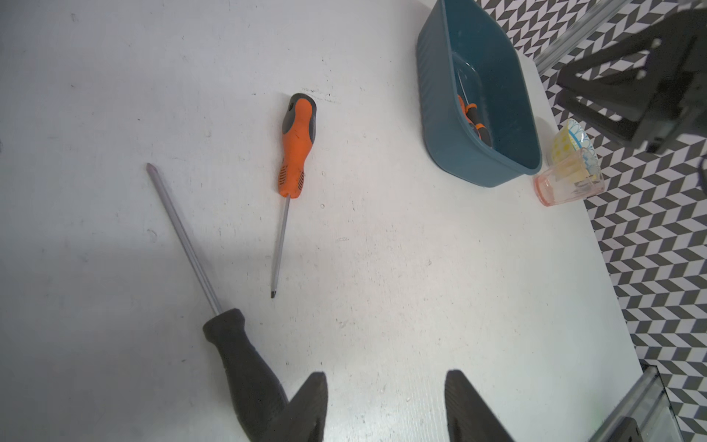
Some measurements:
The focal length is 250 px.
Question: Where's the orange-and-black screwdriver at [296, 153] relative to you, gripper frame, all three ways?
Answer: 5.6 cm left, 5.2 cm up and 13.7 cm forward

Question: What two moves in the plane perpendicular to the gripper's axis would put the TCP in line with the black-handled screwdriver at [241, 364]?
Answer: 7.3 cm left and 3.9 cm down

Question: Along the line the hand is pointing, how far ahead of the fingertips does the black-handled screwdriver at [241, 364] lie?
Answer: 3.2 cm

